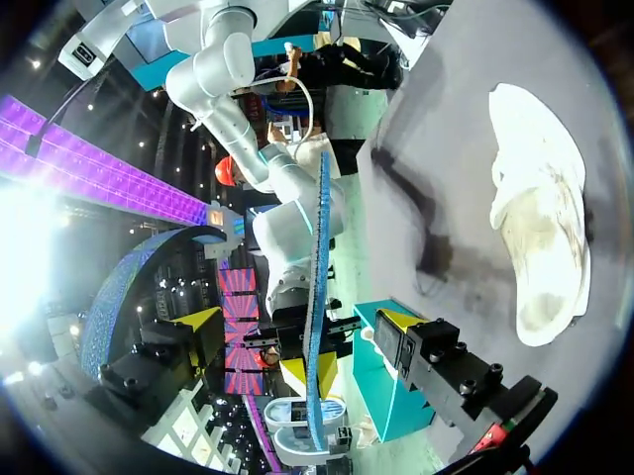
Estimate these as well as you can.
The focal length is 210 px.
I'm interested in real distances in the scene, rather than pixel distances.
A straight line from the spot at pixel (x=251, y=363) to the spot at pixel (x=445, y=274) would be 6.42 m long.
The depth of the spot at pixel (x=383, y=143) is 0.61 m.
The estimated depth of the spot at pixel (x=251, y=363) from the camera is 5.23 m.
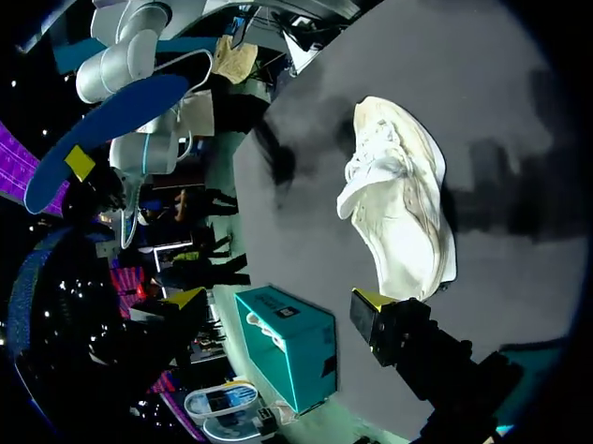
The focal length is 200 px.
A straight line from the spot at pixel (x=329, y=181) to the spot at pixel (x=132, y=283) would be 5.83 m long.
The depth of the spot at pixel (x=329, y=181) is 0.40 m.
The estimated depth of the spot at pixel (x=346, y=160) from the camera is 0.36 m.
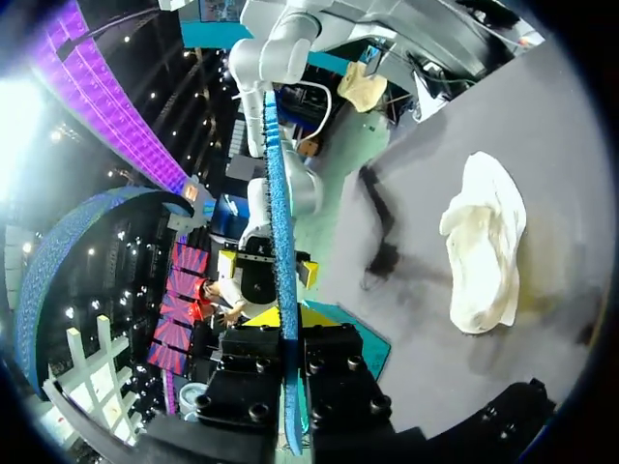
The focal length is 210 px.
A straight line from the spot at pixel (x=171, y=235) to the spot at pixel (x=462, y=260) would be 6.33 m long.
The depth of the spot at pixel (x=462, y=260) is 0.22 m.
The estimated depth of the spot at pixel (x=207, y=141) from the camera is 5.35 m.
